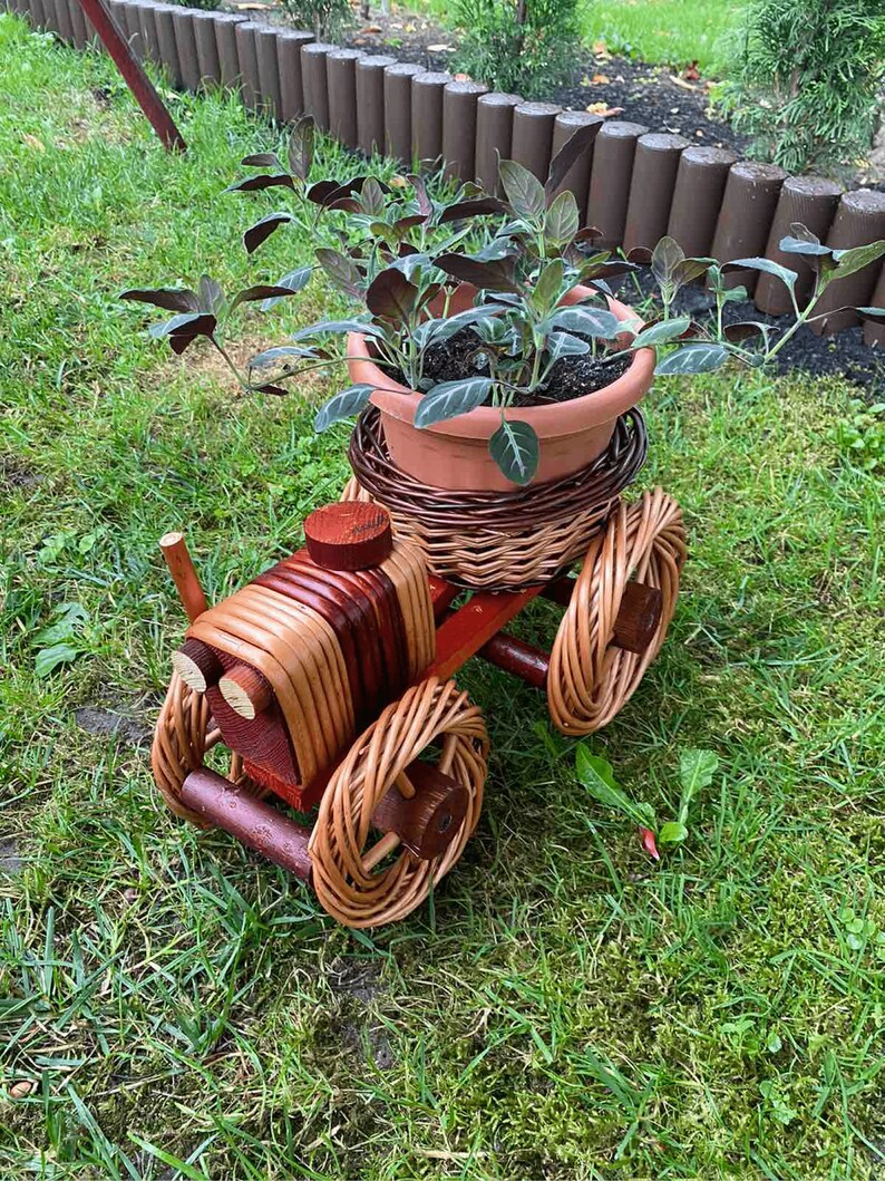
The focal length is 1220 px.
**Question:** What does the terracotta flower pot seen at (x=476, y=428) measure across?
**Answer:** About 19.3 cm across.

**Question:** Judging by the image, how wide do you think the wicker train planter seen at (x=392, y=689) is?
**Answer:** 25.1 cm or so.

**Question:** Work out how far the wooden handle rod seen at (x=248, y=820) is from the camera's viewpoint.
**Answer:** 87.6 cm or so.

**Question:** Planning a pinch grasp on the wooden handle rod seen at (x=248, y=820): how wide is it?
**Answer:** It measures about 3.2 cm.

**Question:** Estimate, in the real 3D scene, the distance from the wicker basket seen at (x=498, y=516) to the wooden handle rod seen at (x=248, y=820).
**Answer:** That's roughly 28.6 cm.

